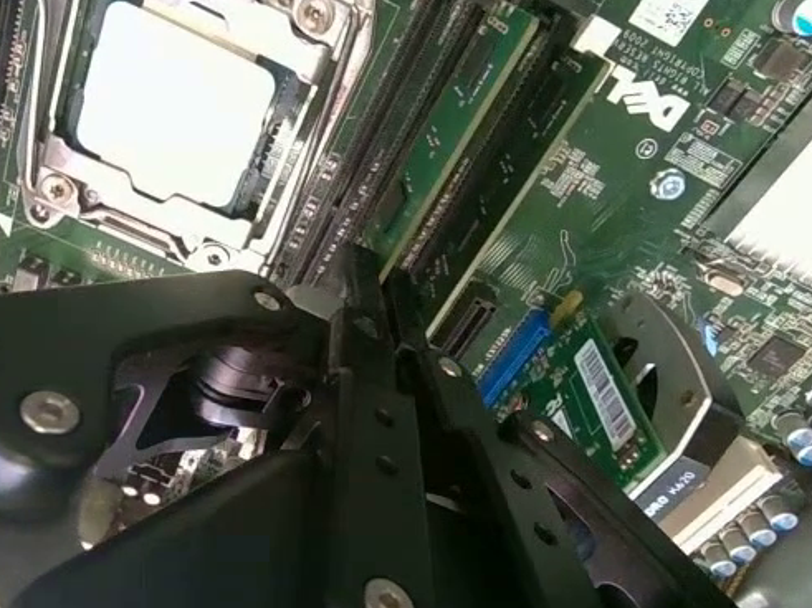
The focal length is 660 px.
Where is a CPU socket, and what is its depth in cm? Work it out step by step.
Location: (195, 75)
Edge pixels: (32, 80), (342, 113)
Apparent span = √((342 − 32)² + (113 − 80)²) = 312 px
Real span ≈ 7.8 cm
Distance from the camera = focal length × real span / apparent span = 660 × 7.8 / 312 = 16.5 cm
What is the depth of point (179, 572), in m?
0.067
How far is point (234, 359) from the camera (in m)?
0.114
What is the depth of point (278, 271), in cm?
18.8
